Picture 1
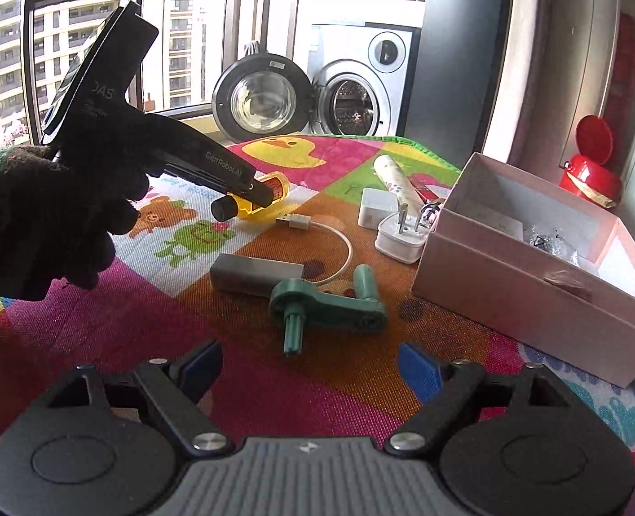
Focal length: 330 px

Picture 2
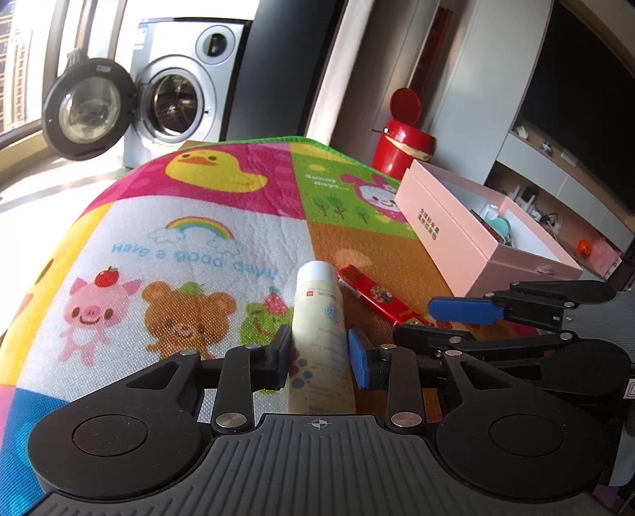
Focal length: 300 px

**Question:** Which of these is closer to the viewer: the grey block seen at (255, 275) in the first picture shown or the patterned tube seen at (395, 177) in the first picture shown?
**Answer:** It's the grey block.

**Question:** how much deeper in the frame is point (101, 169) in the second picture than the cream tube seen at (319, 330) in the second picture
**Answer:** by 1.134 m

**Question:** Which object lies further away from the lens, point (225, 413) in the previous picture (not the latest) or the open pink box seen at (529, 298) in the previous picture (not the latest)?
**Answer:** The open pink box seen at (529, 298) in the previous picture (not the latest) is the farther one.

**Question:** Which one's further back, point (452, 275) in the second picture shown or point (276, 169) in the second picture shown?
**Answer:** Point (276, 169) in the second picture shown, I'd say.

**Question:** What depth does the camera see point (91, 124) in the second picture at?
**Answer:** 1.045 m from the camera.

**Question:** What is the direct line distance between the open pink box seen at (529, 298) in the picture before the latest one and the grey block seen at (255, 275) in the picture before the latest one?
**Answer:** Estimated: 0.174 m.

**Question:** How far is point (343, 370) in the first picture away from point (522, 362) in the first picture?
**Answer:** Somewhere around 0.122 m.

